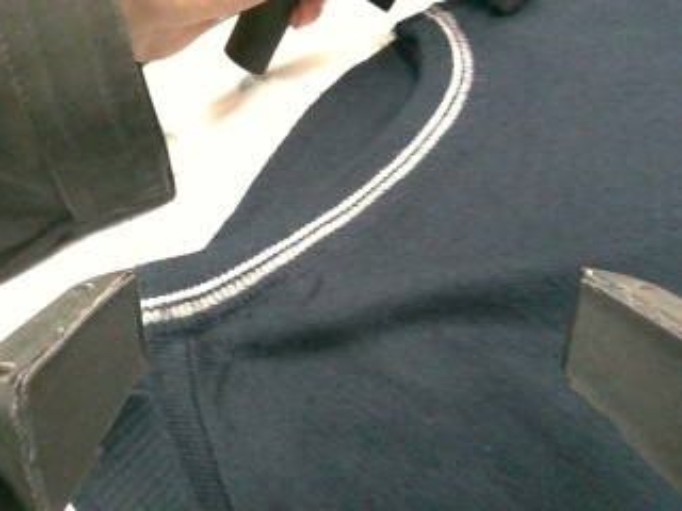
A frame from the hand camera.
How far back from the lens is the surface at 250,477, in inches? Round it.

5 inches

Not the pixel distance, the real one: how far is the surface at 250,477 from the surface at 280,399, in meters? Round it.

0.02 meters

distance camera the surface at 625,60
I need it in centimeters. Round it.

20 centimeters

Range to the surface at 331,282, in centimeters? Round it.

14 centimeters

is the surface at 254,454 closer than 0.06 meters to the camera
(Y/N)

N

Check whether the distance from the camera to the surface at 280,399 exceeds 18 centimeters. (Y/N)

N

